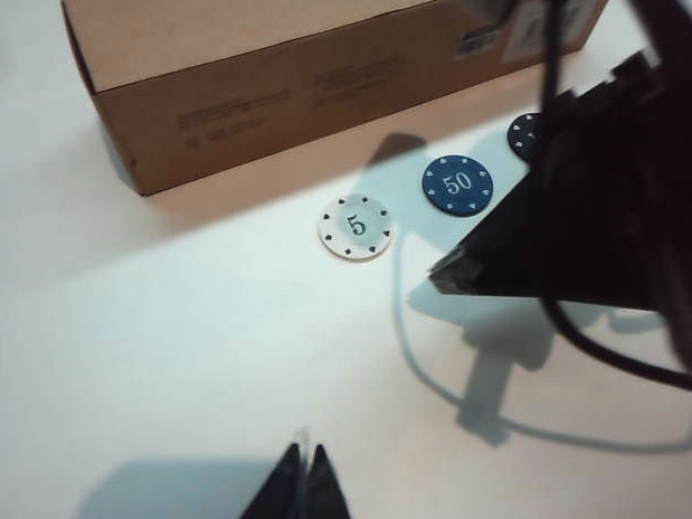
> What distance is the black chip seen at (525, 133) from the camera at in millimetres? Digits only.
291
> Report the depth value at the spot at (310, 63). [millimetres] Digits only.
236
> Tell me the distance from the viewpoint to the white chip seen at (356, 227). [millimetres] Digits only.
255
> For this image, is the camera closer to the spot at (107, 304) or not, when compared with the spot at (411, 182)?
Yes.
